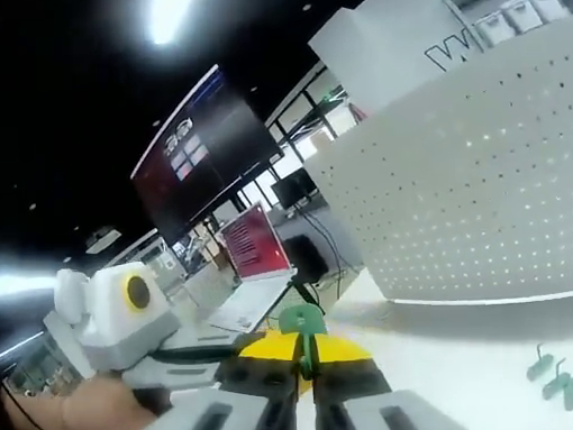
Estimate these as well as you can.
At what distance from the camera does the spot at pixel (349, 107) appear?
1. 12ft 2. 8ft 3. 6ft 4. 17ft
2
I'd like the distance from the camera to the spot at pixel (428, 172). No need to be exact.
1ft
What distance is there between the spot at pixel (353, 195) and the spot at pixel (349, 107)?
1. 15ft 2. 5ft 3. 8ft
3
